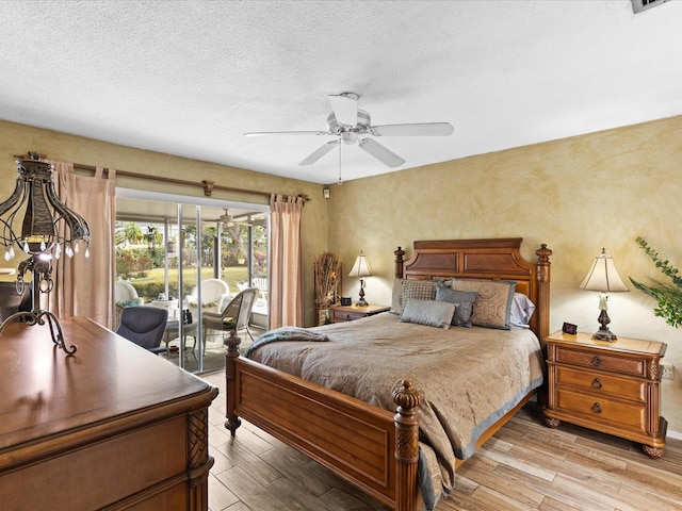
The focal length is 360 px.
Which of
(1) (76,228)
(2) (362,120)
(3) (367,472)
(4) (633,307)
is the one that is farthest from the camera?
(4) (633,307)

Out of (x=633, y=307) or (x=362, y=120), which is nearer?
(x=362, y=120)

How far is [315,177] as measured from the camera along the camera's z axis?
204 inches

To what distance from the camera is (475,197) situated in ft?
13.4

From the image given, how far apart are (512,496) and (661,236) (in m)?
2.42

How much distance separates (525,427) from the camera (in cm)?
309

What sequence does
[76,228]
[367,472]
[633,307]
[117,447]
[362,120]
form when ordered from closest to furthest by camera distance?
[117,447]
[76,228]
[367,472]
[362,120]
[633,307]

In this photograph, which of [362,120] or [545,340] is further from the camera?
[545,340]

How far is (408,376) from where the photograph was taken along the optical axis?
2059 millimetres

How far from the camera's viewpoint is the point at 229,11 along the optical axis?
5.60ft

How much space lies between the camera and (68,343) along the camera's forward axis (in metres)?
1.48

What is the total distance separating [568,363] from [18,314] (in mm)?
3531

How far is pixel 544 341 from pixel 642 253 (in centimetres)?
112

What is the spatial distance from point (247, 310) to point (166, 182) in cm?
186

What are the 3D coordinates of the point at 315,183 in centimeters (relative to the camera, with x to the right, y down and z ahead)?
(-39, -112, 561)

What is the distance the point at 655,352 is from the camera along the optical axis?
2.61 m

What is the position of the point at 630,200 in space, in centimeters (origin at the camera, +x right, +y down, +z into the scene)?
(251, -48, 312)

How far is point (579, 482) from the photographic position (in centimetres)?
232

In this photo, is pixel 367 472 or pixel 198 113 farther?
pixel 198 113

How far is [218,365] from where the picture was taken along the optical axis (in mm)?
4609

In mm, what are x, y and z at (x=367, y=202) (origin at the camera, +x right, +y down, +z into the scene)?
(378, -763, 5203)

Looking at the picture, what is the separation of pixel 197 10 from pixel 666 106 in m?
3.34

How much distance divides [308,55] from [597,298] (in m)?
3.20
